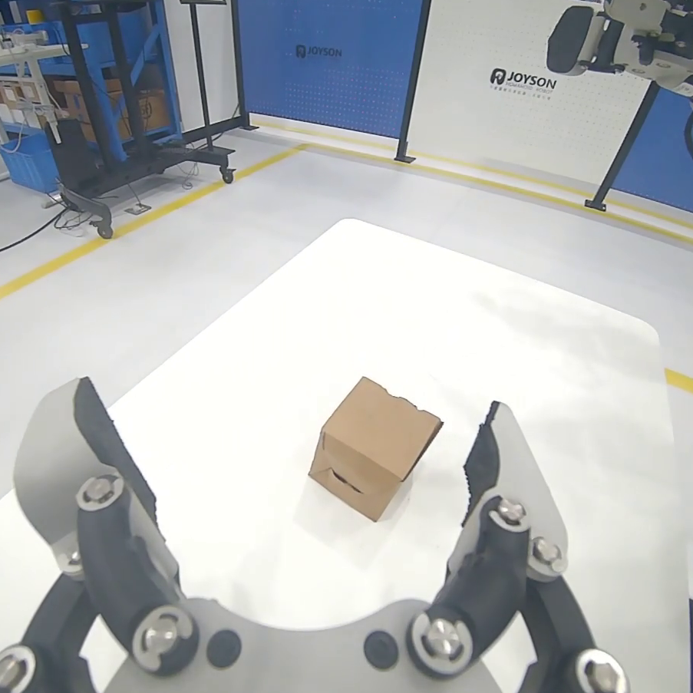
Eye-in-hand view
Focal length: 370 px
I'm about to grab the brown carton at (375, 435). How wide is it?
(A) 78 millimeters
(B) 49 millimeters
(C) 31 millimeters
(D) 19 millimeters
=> (A) 78 millimeters
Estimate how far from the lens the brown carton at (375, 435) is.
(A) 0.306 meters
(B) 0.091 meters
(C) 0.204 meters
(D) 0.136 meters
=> (A) 0.306 meters
